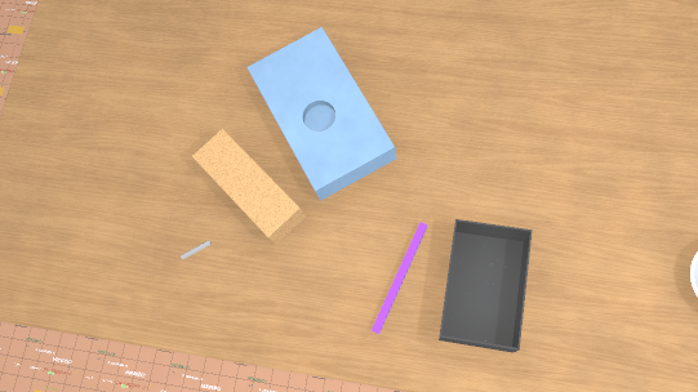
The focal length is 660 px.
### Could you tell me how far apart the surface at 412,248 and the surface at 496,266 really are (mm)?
93

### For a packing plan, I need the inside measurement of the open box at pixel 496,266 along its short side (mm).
74

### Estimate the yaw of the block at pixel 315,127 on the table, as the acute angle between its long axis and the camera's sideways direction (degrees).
62

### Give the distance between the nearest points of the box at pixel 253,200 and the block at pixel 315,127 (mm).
24

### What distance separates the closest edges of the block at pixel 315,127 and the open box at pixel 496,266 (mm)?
107

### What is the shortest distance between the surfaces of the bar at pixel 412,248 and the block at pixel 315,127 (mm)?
81

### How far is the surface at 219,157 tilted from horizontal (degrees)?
0

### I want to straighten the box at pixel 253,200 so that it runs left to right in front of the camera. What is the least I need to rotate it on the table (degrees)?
47

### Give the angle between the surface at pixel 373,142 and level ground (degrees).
0

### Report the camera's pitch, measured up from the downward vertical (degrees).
17

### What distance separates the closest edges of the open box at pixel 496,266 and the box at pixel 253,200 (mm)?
167

